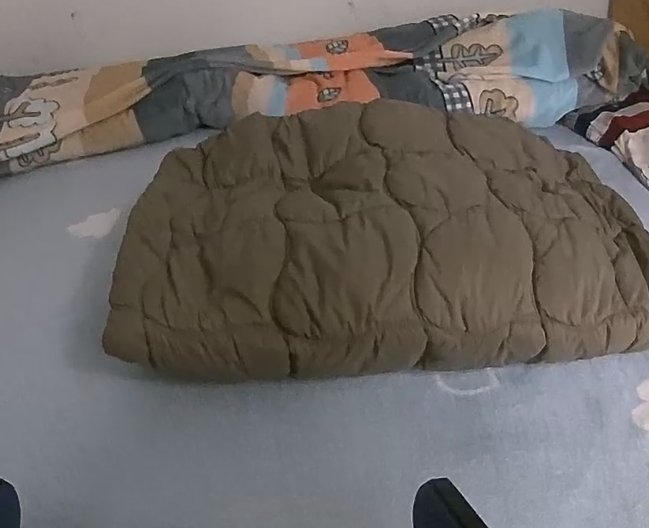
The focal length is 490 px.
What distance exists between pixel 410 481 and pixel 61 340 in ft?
1.123

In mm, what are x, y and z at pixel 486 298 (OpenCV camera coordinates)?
(118, 21, 338)

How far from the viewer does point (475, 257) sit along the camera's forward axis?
1.144 ft

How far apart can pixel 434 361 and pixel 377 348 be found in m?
0.051

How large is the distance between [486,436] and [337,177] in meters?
0.249

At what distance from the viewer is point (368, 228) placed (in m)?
0.362

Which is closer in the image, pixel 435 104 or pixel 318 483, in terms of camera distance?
pixel 318 483

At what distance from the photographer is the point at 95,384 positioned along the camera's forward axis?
0.371 meters

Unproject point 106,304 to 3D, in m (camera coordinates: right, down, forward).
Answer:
(-0.222, 0.038, 0.462)

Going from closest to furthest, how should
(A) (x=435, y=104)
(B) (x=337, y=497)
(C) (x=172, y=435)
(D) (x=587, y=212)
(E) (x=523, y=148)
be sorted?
(B) (x=337, y=497)
(C) (x=172, y=435)
(D) (x=587, y=212)
(E) (x=523, y=148)
(A) (x=435, y=104)

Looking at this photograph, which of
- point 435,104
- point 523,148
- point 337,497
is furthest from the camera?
point 435,104

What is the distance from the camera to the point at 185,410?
13.90 inches

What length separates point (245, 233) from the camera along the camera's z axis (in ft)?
1.238

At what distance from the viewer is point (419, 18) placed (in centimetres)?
121.4

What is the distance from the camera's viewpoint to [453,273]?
34.1 centimetres

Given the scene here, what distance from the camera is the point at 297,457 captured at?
1.061 ft

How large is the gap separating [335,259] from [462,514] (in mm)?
261

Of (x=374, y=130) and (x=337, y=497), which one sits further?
(x=374, y=130)

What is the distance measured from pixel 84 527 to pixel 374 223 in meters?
0.303

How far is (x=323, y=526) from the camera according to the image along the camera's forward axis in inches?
11.04

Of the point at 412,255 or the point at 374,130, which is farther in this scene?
the point at 374,130

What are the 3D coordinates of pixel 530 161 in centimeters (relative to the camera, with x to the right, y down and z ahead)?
(23.0, -11.8, 49.8)

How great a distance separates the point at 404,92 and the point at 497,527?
28.94 inches
